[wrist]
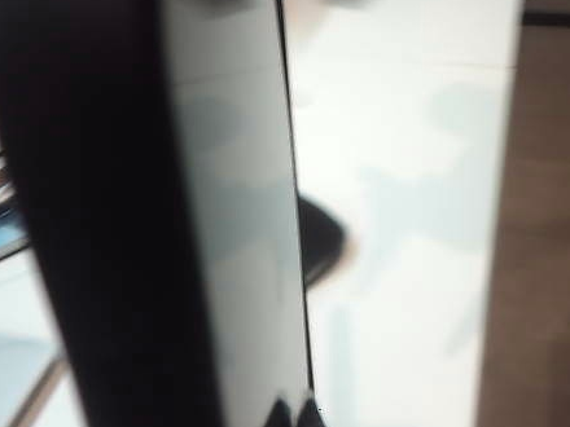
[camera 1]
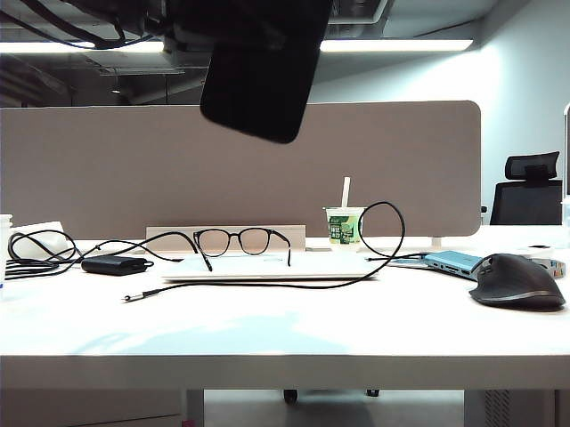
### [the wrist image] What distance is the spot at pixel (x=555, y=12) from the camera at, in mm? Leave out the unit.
2051

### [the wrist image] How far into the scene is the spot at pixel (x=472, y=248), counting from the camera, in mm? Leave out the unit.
436

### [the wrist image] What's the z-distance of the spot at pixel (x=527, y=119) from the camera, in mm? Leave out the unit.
1706

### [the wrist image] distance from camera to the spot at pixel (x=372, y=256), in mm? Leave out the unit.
441

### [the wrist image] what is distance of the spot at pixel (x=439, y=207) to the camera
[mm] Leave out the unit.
471

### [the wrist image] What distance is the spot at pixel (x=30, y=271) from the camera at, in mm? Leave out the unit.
470

